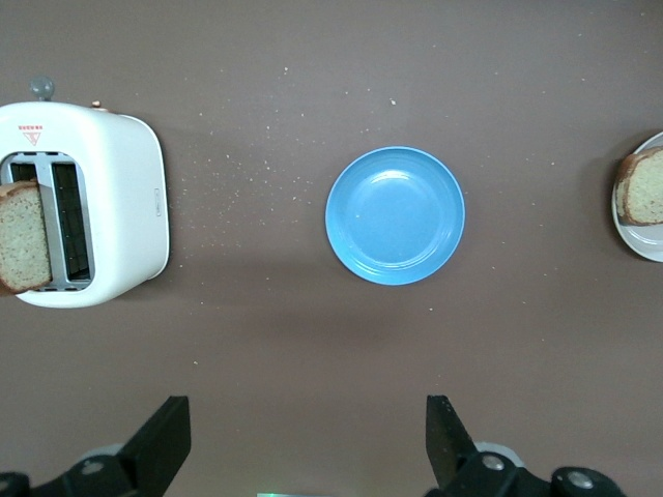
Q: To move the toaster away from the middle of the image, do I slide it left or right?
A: left
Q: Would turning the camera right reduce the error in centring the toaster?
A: no
